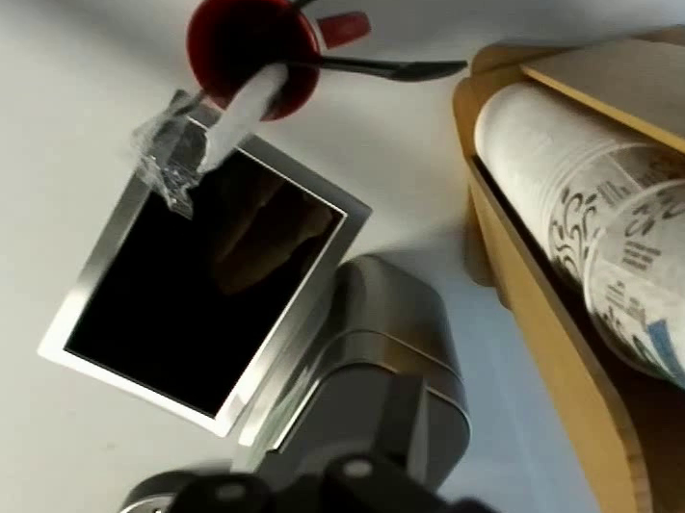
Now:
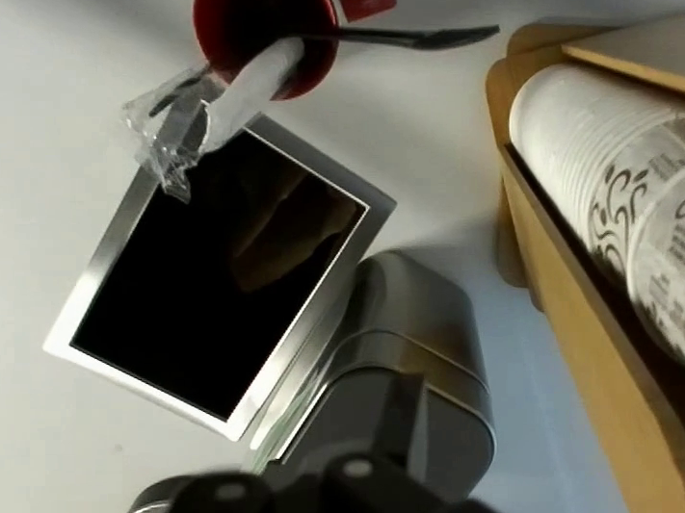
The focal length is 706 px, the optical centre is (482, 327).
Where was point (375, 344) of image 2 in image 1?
[360, 342]
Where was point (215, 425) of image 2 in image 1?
[203, 422]
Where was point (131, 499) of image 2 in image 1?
[124, 494]
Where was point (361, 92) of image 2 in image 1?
[338, 109]
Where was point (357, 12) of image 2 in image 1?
[335, 39]
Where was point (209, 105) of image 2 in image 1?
[208, 130]
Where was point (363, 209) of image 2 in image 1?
[341, 216]
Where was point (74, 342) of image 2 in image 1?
[68, 346]
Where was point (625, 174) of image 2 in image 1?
[578, 197]
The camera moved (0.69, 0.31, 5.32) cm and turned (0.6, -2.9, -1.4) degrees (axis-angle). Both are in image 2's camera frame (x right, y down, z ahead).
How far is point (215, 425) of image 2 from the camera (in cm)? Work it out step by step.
In image 1: (203, 422)
Lens distortion: small
With the camera's turn undone = (203, 422) rotated by (-0.6, 2.9, 1.4) degrees = (241, 421)
Disparity in x = 241 - 215 = 26 px
Pixels from centre = 241 - 482 = -241 px
Depth = (focal length * move right - pixels from centre * move ahead) / disparity = (706 * 0.69 - (-241) * 5.32) / 26 = (487.14 - (-1282.12)) / 26 = 1769.26 / 26 = 68.0 cm
